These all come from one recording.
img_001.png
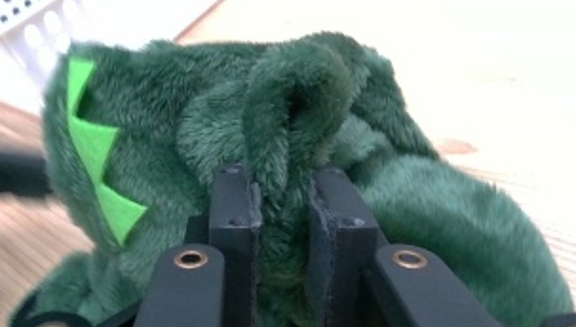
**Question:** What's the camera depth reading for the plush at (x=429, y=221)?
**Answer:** 96 mm

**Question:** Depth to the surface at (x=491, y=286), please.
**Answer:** 95 mm

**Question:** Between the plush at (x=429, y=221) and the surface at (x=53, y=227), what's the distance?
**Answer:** 203 mm

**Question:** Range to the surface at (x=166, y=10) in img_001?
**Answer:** 311 mm

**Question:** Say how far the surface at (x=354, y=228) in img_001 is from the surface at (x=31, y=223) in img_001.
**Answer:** 218 mm

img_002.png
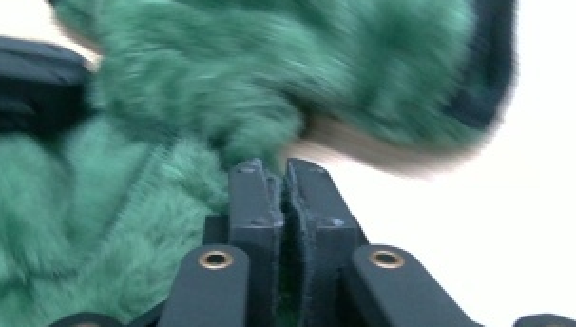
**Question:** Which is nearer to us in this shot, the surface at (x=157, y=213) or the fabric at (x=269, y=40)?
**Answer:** The surface at (x=157, y=213)

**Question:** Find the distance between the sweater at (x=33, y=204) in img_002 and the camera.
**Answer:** 97 mm

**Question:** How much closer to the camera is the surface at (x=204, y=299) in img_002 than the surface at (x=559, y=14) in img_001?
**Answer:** 211 mm

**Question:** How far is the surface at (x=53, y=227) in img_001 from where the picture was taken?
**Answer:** 217 mm

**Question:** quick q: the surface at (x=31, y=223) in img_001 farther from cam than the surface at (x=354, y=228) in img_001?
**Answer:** Yes

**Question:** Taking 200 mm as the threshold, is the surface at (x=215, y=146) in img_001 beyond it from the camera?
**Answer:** No

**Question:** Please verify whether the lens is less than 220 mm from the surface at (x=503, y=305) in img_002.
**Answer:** Yes

